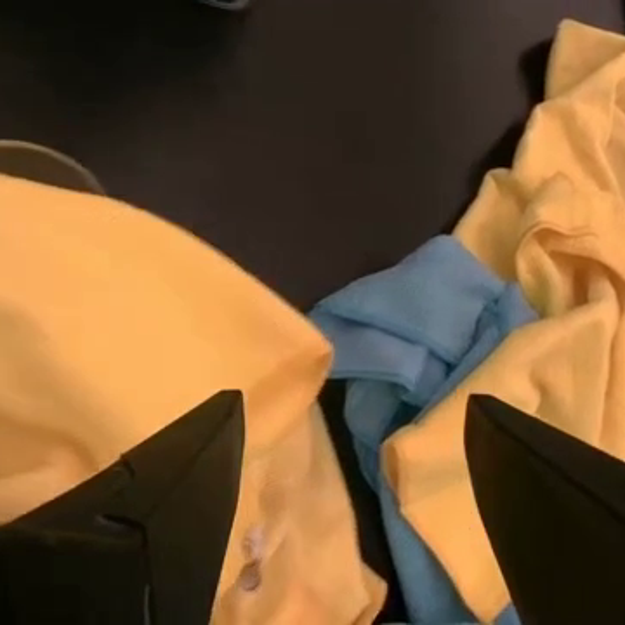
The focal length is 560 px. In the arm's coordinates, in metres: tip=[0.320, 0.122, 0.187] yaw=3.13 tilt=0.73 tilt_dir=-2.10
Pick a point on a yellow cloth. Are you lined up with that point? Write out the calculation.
Yellow cloth: pixel (0, 322)
Going straight down, the gripper lands at: (170, 445)
Offset right in the image ~ -0.070 m
Offset up in the image ~ 0.027 m
Image right, in the arm's axes = (cos(yaw), sin(yaw)) = (cos(3.13), sin(3.13)) = (-1.000, 0.012)
Image up, in the arm's axes = (-sin(yaw), cos(yaw)) = (-0.012, -1.000)
Move = offset right * image right + offset up * image up = -0.070 * (-1.000, 0.012) + 0.027 * (-0.012, -1.000) = (0.070, -0.028) m
Goal = tip + move = (0.320, 0.122) + (0.070, -0.028) = (0.390, 0.094) m
Distance to move = sqrt(0.070**2 + (-0.028)**2) = 0.075 m
Lined up (within 0.02 m)? 0.075 >= 0.02, so no
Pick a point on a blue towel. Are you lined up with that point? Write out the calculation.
Blue towel: pixel (414, 323)
Going straight down, the gripper lands at: (170, 445)
Offset right in the image ~ 0.124 m
Offset up in the image ~ 0.066 m
Image right, in the arm's axes = (cos(yaw), sin(yaw)) = (cos(3.13), sin(3.13)) = (-1.000, 0.012)
Image up, in the arm's axes = (-sin(yaw), cos(yaw)) = (-0.012, -1.000)
Move = offset right * image right + offset up * image up = 0.124 * (-1.000, 0.012) + 0.066 * (-0.012, -1.000) = (-0.125, -0.065) m
Goal = tip + move = (0.320, 0.122) + (-0.125, -0.065) = (0.195, 0.057) m
Distance to move = sqrt((-0.125)**2 + (-0.065)**2) = 0.141 m
Lined up (within 0.02 m)? 0.141 >= 0.02, so no
